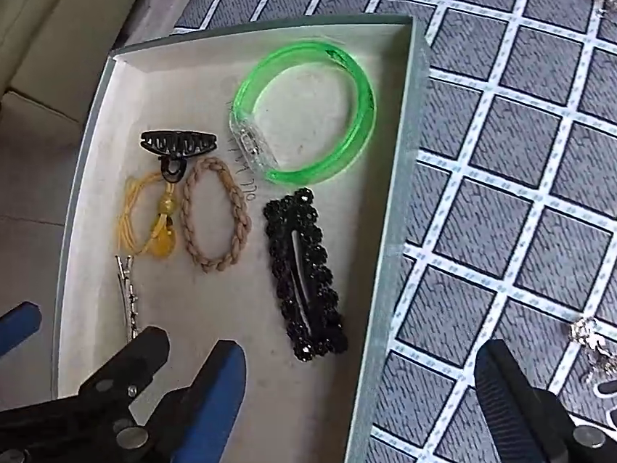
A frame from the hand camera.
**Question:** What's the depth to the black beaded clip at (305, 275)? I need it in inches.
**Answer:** 8.4

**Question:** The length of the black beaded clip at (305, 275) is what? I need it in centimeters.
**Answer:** 8.2

